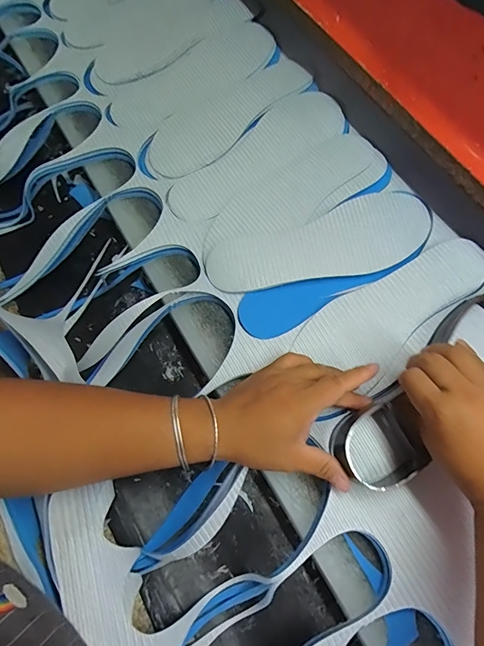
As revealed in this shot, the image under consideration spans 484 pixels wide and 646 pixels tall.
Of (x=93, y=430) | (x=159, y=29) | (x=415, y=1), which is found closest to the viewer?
(x=93, y=430)

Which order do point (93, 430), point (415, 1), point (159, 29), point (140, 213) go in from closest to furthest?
point (93, 430), point (415, 1), point (140, 213), point (159, 29)

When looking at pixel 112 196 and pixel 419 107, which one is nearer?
pixel 419 107

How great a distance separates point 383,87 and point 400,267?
0.203 m

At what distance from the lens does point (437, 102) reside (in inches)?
15.49

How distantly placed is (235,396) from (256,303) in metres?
0.107

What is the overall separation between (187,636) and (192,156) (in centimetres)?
54.6

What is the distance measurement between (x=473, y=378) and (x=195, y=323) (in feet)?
0.861

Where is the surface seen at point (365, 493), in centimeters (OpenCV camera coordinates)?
(10.7, 14.8, 33.1)

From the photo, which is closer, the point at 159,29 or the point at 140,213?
the point at 140,213

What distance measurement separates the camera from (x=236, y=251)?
0.418 m

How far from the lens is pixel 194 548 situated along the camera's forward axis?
1.058ft

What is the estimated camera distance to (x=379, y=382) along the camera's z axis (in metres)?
0.382

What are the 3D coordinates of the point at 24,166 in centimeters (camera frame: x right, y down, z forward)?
(-27.6, -19.8, 48.3)

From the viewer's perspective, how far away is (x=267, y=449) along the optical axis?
1.044 feet

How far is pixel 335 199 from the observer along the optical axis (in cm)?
46.0

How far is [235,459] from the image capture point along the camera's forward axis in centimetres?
32.4

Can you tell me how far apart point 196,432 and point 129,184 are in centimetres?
30.9

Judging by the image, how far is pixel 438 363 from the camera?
1.016 ft

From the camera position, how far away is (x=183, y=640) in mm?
314

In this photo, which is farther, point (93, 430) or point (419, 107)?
point (419, 107)

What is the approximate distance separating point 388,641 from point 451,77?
20.23 inches

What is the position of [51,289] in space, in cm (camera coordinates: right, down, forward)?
(-23.4, -4.1, 46.7)
